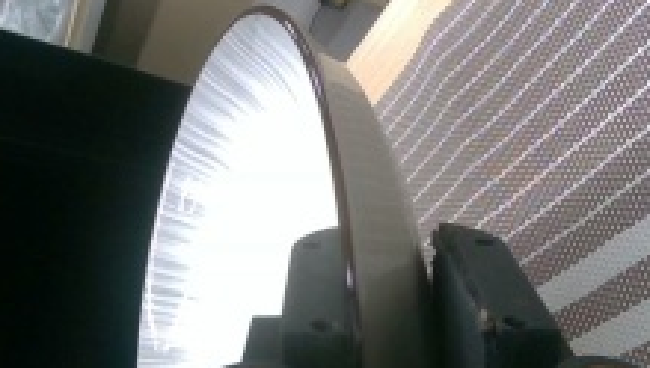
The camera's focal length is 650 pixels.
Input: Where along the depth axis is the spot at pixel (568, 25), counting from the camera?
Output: 24 cm
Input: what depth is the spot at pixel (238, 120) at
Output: 20 cm
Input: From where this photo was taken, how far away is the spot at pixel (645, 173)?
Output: 20 cm
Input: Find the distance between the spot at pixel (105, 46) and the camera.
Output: 173 cm
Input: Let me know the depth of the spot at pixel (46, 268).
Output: 141 cm
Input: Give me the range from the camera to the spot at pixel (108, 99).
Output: 139 cm
